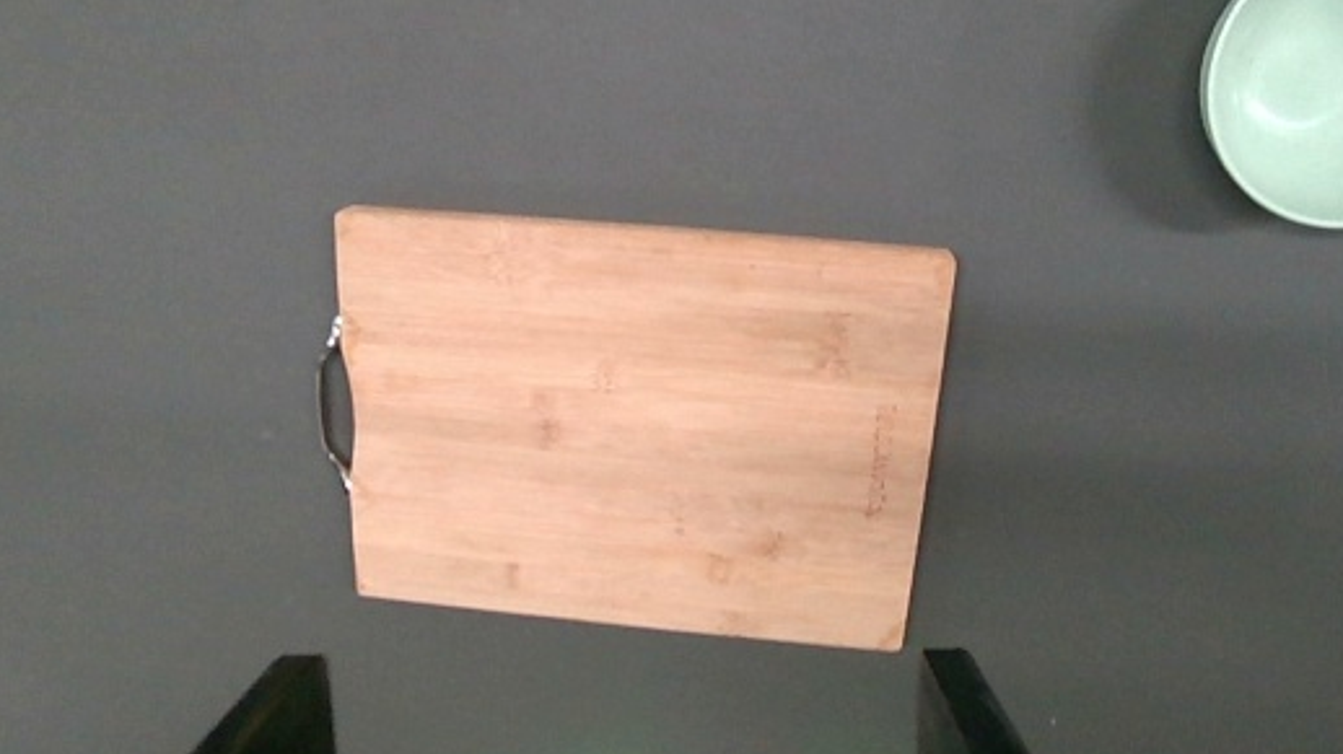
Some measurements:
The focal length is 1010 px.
The wooden cutting board appears at a camera distance of 22.0 in.
The width across the wooden cutting board works out to 12.7 in.
